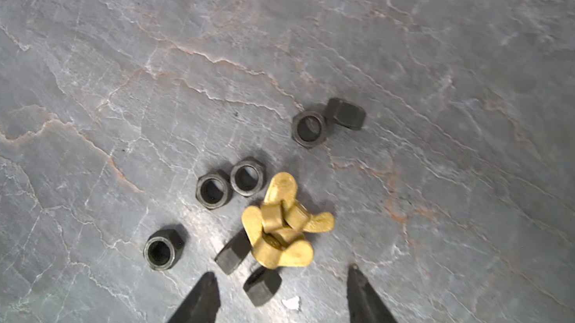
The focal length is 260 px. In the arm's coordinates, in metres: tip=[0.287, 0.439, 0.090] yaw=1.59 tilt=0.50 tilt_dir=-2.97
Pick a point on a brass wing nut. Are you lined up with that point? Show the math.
Brass wing nut: pixel (276, 223)
Where the gripper would land: (292, 233)
Gap right in the image ~ -0.010 m
Gap up in the image ~ 0.008 m
Image right, in the arm's axes = (cos(yaw), sin(yaw)) = (cos(1.59), sin(1.59)) = (-0.019, 1.000)
Image up, in the arm's axes = (-sin(yaw), cos(yaw)) = (-1.000, -0.019)
Move = gap right * image right + gap up * image up = -0.010 * (-0.019, 1.000) + 0.008 * (-1.000, -0.019) = (-0.008, -0.010) m
Goal = tip + move = (0.287, 0.439) + (-0.008, -0.010) = (0.279, 0.429) m
Distance to move = sqrt((-0.008)**2 + (-0.010)**2) = 0.013 m
Lined up (within 0.02 m)? 0.013 < 0.02, so yes
